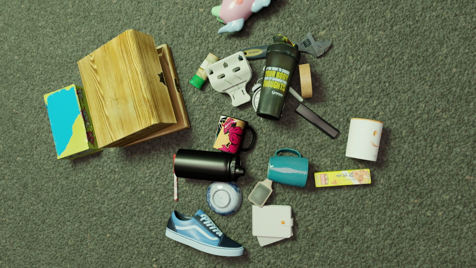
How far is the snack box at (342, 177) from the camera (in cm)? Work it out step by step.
Edges: (314, 180), (370, 175)
Physical span parallel to the image plane ≈ 15.6 cm
Span in pixels = √((370 − 314)² + (180 − 175)²) = 56 px
Focal length ≈ 340 px
Distance from the camera = focal length × physical span ÷ span in pixels = 340 × 15.6 ÷ 56 = 94.7 cm
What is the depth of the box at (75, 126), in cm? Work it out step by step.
Edges: (59, 89), (80, 157)
Physical span parallel to the image plane ≈ 22.9 cm
Span in pixels = √((80 − 59)² + (157 − 89)²) = 71 px
Distance from the camera = focal length × physical span ÷ span in pixels = 340 × 22.9 ÷ 71 = 109.7 cm
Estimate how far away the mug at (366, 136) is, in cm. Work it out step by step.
Edges: (367, 119), (360, 159)
Physical span parallel to the image plane ≈ 11.0 cm
Span in pixels = √((367 − 360)² + (159 − 119)²) = 41 px
Distance from the camera = focal length × physical span ÷ span in pixels = 340 × 11.0 ÷ 41 = 91.2 cm
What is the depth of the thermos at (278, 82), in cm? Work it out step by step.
Edges: (286, 37), (266, 118)
Physical span parallel to the image plane ≈ 23.0 cm
Span in pixels = √((286 − 266)² + (118 − 37)²) = 83 px
Distance from the camera = focal length × physical span ÷ span in pixels = 340 × 23.0 ÷ 83 = 94.2 cm
